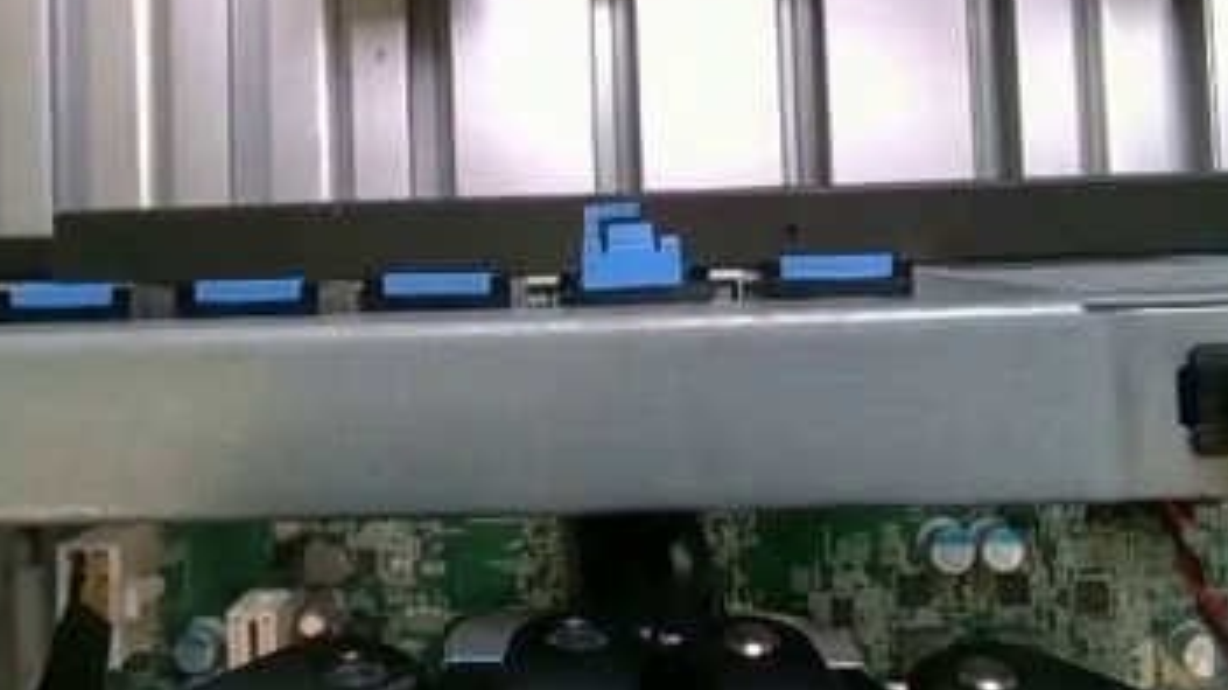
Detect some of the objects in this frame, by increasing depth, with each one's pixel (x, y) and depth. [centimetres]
- blue plastic clip: [820, 267]; 13.9 cm
- blue plastic clip: [435, 285]; 14.1 cm
- blue plastic clip: [250, 292]; 14.2 cm
- blue plastic clip: [47, 299]; 14.4 cm
- blue plastic clip: [620, 250]; 15.1 cm

